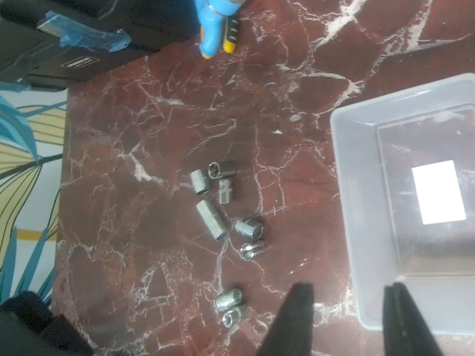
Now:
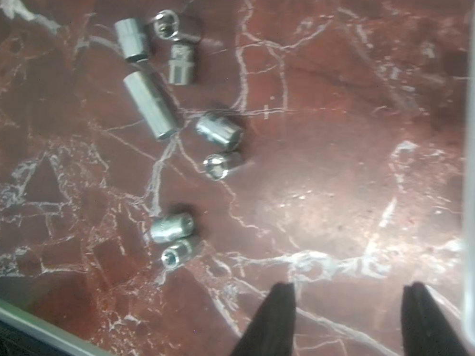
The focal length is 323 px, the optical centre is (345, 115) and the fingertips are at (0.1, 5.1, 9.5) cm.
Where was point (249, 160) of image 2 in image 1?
[269, 244]
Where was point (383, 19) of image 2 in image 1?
[327, 140]
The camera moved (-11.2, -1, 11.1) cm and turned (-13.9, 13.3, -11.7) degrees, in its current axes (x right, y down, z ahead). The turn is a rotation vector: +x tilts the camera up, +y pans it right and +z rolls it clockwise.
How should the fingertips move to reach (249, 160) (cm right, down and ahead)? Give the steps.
Same point in image 1: (269, 244)
Lens distortion: small
Without the rotation = (269, 244) rotated by (13.9, -13.3, 11.7) degrees = (173, 141)
Shift in x = 173 − 249 = -76 px
Pixels from centre = 173 − 345 = -172 px
Depth = (focal length × move right − pixels from centre × move ahead) ÷ shift = (323 × (-11.2) − (-172) × 11.1) ÷ (-76) = (-3617.6 − (-1909.2)) ÷ (-76) = -1708.4 ÷ (-76) = 22.5 cm
Right of the camera ≈ -6.7 cm
Down from the camera ≈ 2.9 cm
From the fingertips = (right, down, depth) − fingertips = (-6.7, 2.9, 22.5) − (0.1, 5.1, 9.5) = (-6.8, -2.2, 13.0) cm
Is that point where the fingertips would close? no
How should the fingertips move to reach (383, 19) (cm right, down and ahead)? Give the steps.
Same point in image 1: (327, 140)
Lens distortion: small
Without the rotation = (327, 140) rotated by (13.9, -13.3, 11.7) degrees = (252, 48)
Shift in x = 252 − 383 = -131 px
Pixels from centre = 252 − 345 = -93 px
Depth = (focal length × move right − pixels from centre × move ahead) ÷ shift = (323 × (-11.2) − (-93) × 11.1) ÷ (-131) = (-3617.6 − (-1032.3)) ÷ (-131) = -2585.3 ÷ (-131) = 19.7 cm
Right of the camera ≈ 2.3 cm
Down from the camera ≈ -5.5 cm
From the fingertips = (right, down, depth) − fingertips = (2.3, -5.5, 19.7) − (0.1, 5.1, 9.5) = (2.2, -10.6, 10.2) cm
Is that point where the fingertips would close? no
